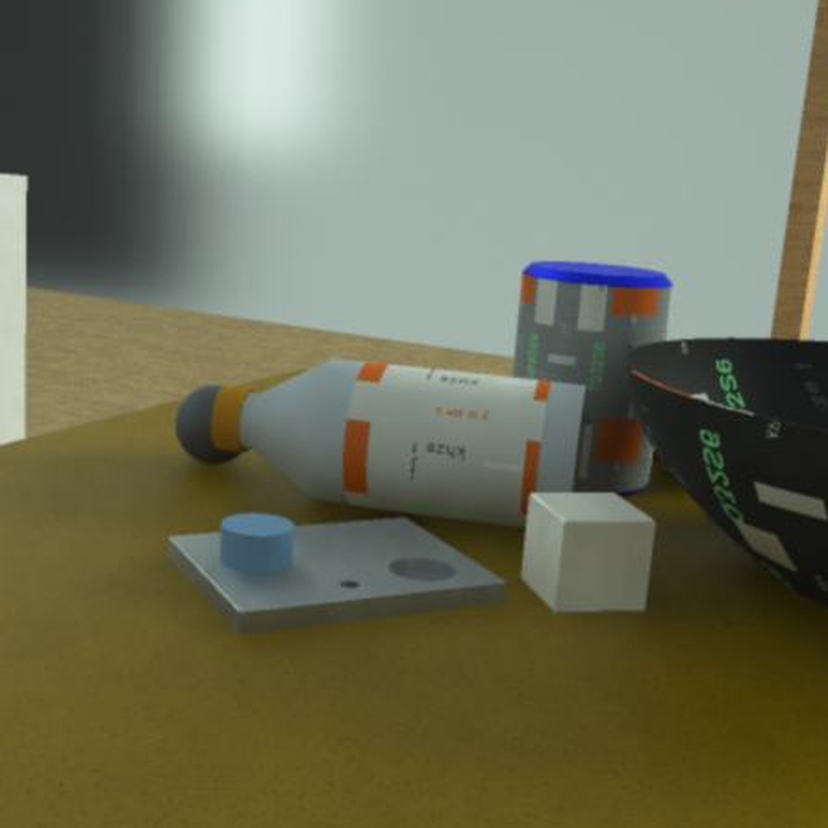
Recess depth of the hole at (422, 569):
5 millimeters
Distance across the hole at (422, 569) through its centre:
25 millimeters
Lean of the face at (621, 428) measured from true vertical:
0°
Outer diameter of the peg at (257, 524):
27 millimeters
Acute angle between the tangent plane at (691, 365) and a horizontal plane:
69°
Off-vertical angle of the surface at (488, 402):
51°
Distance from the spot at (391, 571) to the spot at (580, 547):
72 millimeters
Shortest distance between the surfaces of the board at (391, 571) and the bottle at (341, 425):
14 millimeters
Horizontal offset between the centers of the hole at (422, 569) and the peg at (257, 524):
62 millimeters
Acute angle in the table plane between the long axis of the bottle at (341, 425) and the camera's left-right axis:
11°
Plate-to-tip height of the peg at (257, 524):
14 millimeters
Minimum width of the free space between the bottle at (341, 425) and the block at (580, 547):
31 millimeters
